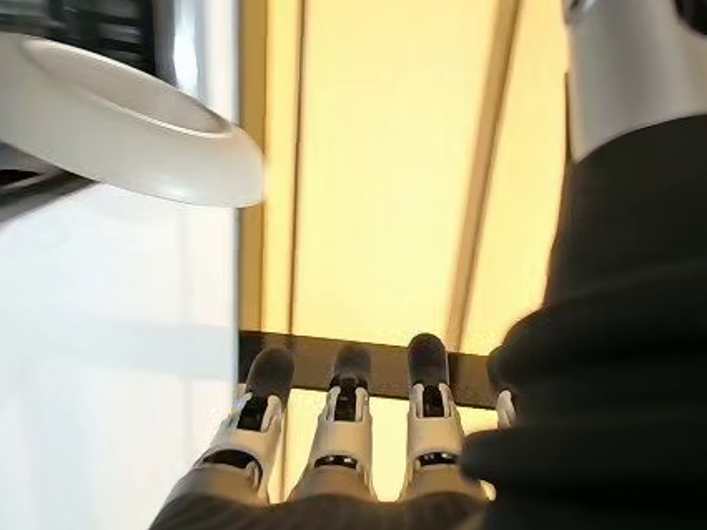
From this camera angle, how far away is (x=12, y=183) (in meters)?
0.257

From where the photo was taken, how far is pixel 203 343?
58.2cm

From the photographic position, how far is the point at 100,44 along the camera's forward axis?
37.4 centimetres

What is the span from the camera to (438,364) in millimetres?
134
